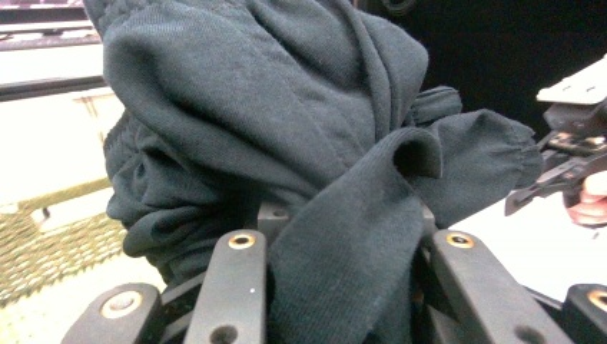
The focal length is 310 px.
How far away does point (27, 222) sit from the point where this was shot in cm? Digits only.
32.9
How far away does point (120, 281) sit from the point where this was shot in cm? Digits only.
36.1
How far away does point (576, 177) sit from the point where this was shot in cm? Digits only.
28.1
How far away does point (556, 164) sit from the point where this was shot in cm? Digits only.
30.2
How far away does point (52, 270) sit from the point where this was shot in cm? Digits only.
35.9
